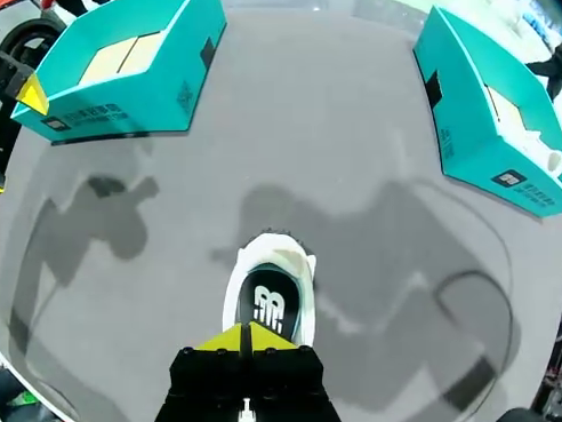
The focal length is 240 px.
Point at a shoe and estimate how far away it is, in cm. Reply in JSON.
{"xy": [270, 293], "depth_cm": 21.5}
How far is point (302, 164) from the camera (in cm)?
30.5
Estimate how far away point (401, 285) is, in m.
0.27
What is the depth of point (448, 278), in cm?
25.7
